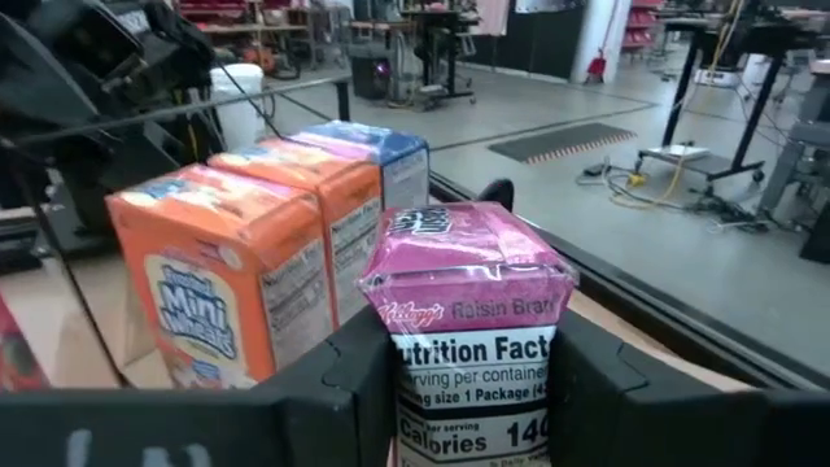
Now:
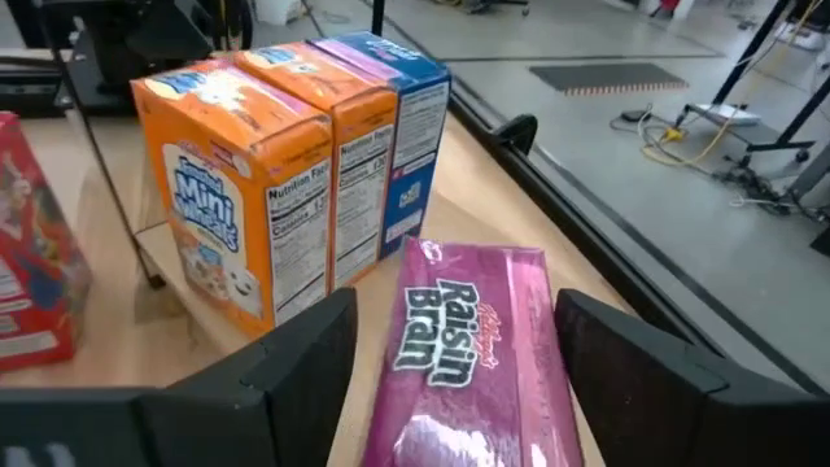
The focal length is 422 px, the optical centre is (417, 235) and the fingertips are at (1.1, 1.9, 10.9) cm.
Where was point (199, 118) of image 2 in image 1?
[180, 218]
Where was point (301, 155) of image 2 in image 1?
[291, 236]
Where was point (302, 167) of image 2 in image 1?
[294, 250]
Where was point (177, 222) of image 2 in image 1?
[166, 341]
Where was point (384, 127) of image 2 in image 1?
[371, 200]
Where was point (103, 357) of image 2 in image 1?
out of view
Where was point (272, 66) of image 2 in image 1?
[249, 162]
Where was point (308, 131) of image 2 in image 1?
[295, 211]
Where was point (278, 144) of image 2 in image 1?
[266, 227]
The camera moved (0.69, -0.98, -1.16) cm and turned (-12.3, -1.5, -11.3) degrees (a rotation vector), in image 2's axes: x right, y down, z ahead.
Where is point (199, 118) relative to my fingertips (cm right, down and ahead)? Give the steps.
Same point in image 1: (180, 218)
Lens distortion: small
Without the rotation = (180, 218) rotated by (12.3, 1.5, 11.3) degrees = (201, 79)
Shift in y = 79 - 118 = -39 px
Pixels from centre = 79 - 235 = -156 px
Depth = (focal length * move down - pixels from centre * move ahead) / shift = (422 * (-0.98) - (-156) * (-1.16)) / (-39) = (-413.56 - 180.96) / (-39) = -594.52 / (-39) = 15.2 cm
Right of the camera = (x - centre x) * depth / focal length = (199 - 417) * 15.2 / 422 = -7.9 cm
Down from the camera = (y - centre y) * depth / focal length = (118 - 235) * 15.2 / 422 = -4.2 cm
Offset = (right, down, depth) - fingertips = (-7.9, -4.2, 15.2) - (1.1, 1.9, 10.9) = (-9.0, -6.1, 4.3) cm
Between the fingers? no
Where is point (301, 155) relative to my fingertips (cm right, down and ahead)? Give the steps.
Same point in image 1: (291, 236)
Lens distortion: small
Without the rotation = (291, 236) rotated by (12.3, 1.5, 11.3) degrees = (311, 120)
Shift in y = 120 - 155 = -35 px
Pixels from centre = 120 - 235 = -115 px
Depth = (focal length * move down - pixels from centre * move ahead) / shift = (422 * (-0.98) - (-115) * (-1.16)) / (-35) = (-413.56 - 133.4) / (-35) = -546.96 / (-35) = 15.6 cm
Right of the camera = (x - centre x) * depth / focal length = (301 - 417) * 15.6 / 422 = -4.3 cm
Down from the camera = (y - centre y) * depth / focal length = (155 - 235) * 15.6 / 422 = -3.0 cm
Offset = (right, down, depth) - fingertips = (-4.3, -3.0, 15.6) - (1.1, 1.9, 10.9) = (-5.4, -4.9, 4.7) cm
Between the fingers? no
